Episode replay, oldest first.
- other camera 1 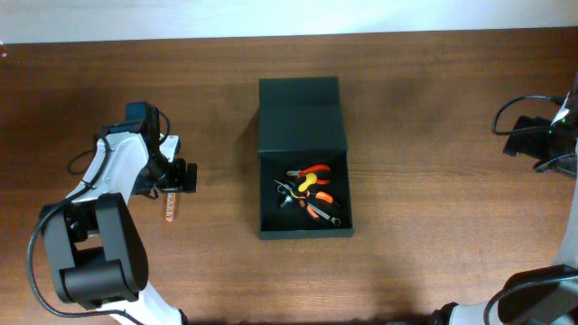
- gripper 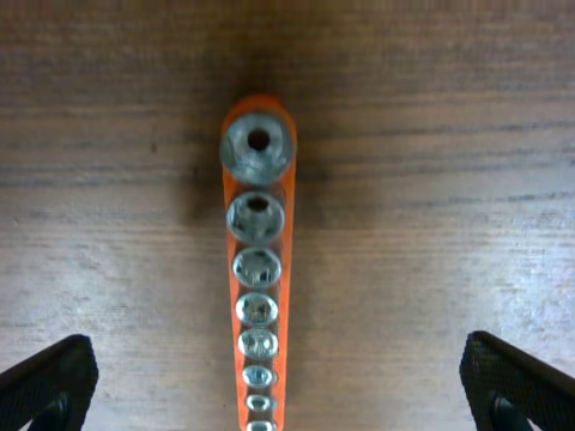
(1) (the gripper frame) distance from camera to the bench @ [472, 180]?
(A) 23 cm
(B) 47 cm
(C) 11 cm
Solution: C
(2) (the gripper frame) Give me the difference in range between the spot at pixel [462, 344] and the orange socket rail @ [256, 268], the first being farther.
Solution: 4 cm
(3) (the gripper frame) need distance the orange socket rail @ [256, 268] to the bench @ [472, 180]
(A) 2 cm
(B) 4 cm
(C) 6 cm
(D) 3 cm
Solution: C
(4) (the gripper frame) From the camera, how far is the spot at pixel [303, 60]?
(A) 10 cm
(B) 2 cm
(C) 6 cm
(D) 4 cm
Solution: A
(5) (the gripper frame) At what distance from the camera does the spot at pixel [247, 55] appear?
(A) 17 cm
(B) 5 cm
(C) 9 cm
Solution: C
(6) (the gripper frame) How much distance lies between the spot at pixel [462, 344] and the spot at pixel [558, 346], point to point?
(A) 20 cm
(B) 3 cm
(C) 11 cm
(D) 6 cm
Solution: B
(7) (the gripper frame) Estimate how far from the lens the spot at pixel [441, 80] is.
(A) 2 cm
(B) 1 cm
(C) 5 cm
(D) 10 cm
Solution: D
